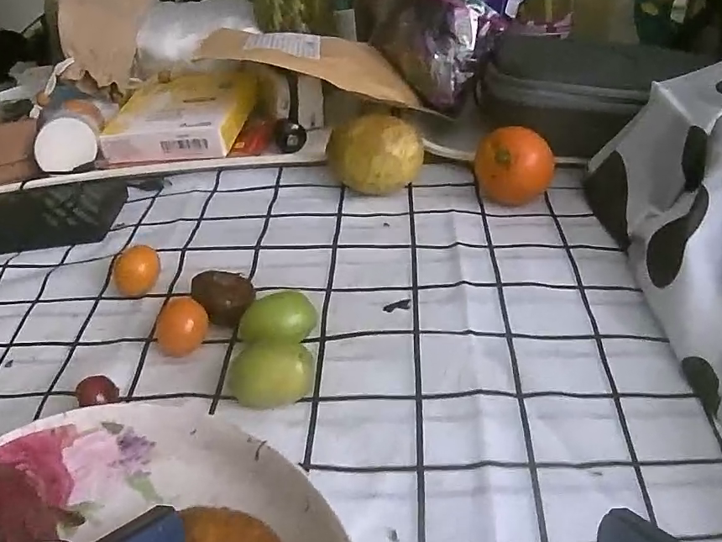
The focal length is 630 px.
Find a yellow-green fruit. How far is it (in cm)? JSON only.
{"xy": [374, 155], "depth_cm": 38.5}
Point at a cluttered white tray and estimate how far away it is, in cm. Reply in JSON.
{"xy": [83, 167], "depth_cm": 43.5}
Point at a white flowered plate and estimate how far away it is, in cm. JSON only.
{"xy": [268, 474], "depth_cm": 22.0}
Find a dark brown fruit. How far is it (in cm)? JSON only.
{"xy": [223, 296], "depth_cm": 31.1}
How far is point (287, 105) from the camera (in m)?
0.476
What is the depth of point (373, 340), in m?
0.309
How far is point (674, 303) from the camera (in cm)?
30.0
